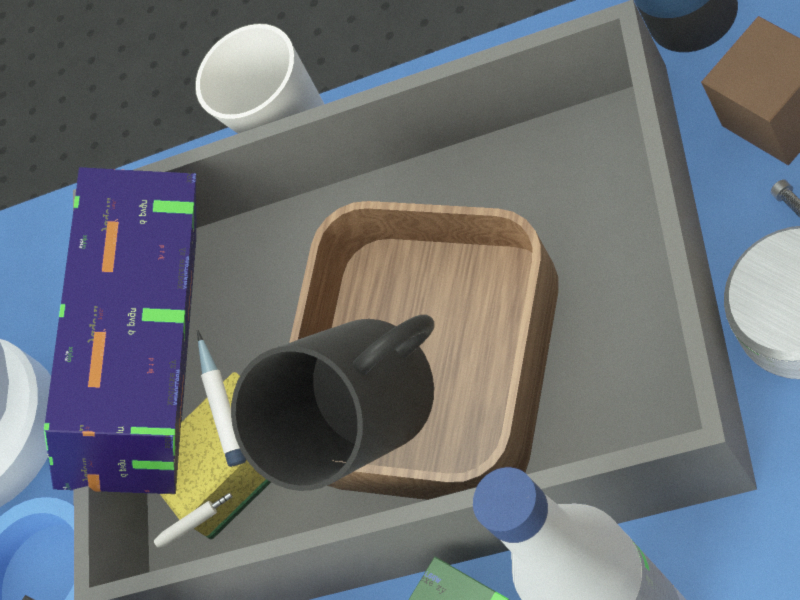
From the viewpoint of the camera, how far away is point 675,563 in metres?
0.97

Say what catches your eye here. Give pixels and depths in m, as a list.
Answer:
- plug (189, 522): 1.058 m
- bin (467, 339): 1.059 m

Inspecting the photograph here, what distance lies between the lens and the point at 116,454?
1034mm

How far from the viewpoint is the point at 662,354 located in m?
1.03

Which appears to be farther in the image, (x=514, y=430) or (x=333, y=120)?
(x=333, y=120)

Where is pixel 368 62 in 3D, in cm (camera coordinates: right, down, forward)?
(-3.8, -28.3, 206.0)

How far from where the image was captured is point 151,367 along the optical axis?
3.422 feet

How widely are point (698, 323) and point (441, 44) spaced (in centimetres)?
113.1

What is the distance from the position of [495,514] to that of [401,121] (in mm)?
418

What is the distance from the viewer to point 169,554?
1.11 meters

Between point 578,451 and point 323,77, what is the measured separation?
3.715ft

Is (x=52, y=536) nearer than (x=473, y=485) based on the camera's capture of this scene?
No

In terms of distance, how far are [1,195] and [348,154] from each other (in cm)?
115.8

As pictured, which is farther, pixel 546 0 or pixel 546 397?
pixel 546 0

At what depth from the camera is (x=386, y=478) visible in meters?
1.00

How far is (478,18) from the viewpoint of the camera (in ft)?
6.63

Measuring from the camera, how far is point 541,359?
3.378ft

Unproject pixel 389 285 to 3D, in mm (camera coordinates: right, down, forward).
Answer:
(-7, -9, 1088)
